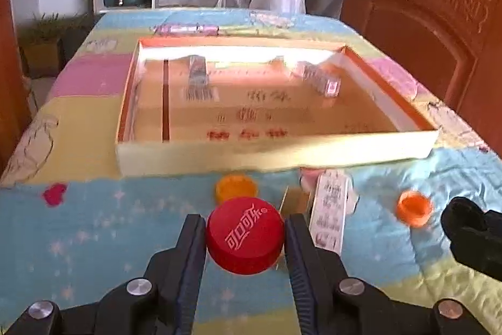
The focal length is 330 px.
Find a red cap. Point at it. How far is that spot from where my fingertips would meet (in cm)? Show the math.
Where the fingertips would meet: pixel (246, 224), depth ≈ 13.1 cm
Red cap: pixel (245, 229), depth ≈ 11.8 cm
Forward = object depth − fingertip depth = 11.8 − 13.1 = -1.3 cm
Right of the fingertips ≈ 0.0 cm
Down from the fingertips ≈ -0.1 cm
Straight-line distance = √(forward² + right² + down²) = √((-1.3)² + 0.0² + (-0.1)²) = 1.3 cm
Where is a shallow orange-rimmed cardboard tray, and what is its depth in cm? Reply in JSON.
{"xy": [254, 114], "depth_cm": 33.3}
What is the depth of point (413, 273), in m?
0.20
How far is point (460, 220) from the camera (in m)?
0.14
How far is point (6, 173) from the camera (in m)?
0.22
